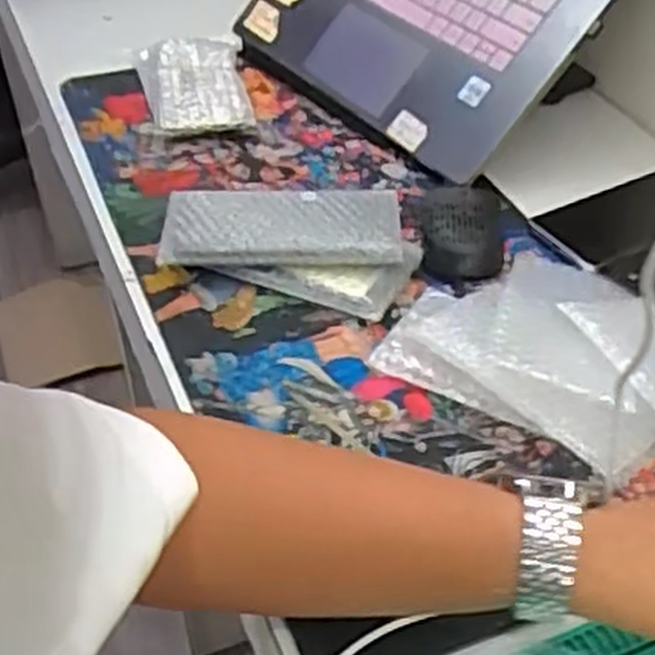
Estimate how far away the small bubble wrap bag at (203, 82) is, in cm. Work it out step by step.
Edge pixels: (142, 89), (246, 90)
True size: about 9.7 cm
Size in pixels = sqrt((246 - 142)^2 + (90 - 89)^2) = 104 px
Focal length: about 930 px
Distance = focal length * true size / size in pixels = 930 * 9.7 / 104 = 86.7 cm
